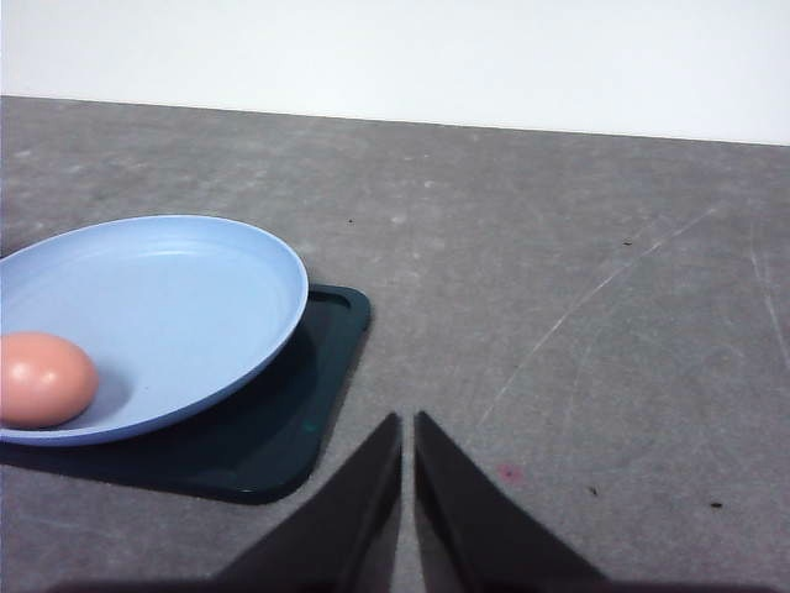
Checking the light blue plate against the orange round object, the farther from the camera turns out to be the light blue plate.
